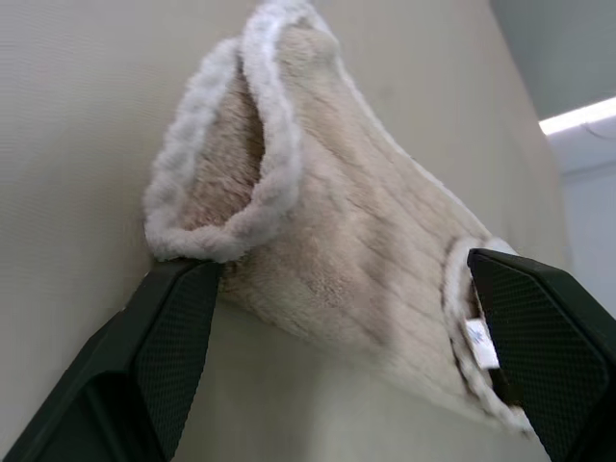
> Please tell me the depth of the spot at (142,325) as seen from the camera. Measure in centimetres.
6.2 cm.
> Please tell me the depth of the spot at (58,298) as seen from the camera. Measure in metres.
0.080 m from the camera.
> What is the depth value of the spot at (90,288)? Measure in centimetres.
8.5 cm from the camera.
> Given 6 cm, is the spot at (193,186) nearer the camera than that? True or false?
False.
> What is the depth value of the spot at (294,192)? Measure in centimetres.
It's about 9.0 cm away.
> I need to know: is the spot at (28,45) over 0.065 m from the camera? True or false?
True.
